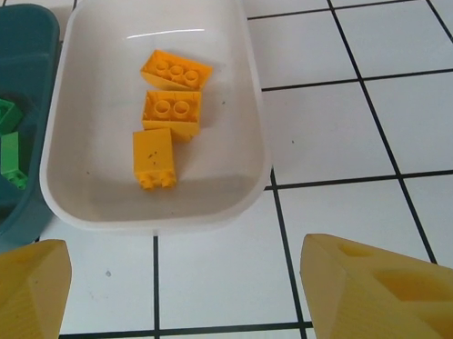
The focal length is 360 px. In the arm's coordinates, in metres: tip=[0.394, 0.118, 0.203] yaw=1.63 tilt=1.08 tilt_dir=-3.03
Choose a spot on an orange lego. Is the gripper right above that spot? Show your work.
Orange lego: pixel (166, 71)
Where the gripper would land: (216, 330)
Gap right in the image: about -0.029 m
Gap up in the image: about 0.216 m
Image right, in the arm's axes = (cos(yaw), sin(yaw)) = (cos(1.63), sin(1.63)) = (-0.059, 0.998)
Image up, in the arm's axes = (-sin(yaw), cos(yaw)) = (-0.998, -0.059)
Move = gap right * image right + gap up * image up = -0.029 * (-0.059, 0.998) + 0.216 * (-0.998, -0.059) = (-0.214, -0.042) m
Target = tip + move = (0.394, 0.118) + (-0.214, -0.042) = (0.180, 0.076) m
Distance to move = sqrt((-0.214)^2 + (-0.042)^2) = 0.218 m
Lined up (within 0.02 m)? 0.218 >= 0.02, so no
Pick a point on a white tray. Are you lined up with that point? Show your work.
White tray: pixel (188, 16)
Where the gripper would land: (216, 330)
Gap right in the image: about -0.005 m
Gap up in the image: about 0.287 m
Image right, in the arm's axes = (cos(yaw), sin(yaw)) = (cos(1.63), sin(1.63)) = (-0.059, 0.998)
Image up, in the arm's axes = (-sin(yaw), cos(yaw)) = (-0.998, -0.059)
Move = gap right * image right + gap up * image up = -0.005 * (-0.059, 0.998) + 0.287 * (-0.998, -0.059) = (-0.286, -0.022) m
Target = tip + move = (0.394, 0.118) + (-0.286, -0.022) = (0.108, 0.096) m
Distance to move = sqrt((-0.286)^2 + (-0.022)^2) = 0.287 m
Lined up (within 0.02 m)? 0.287 >= 0.02, so no
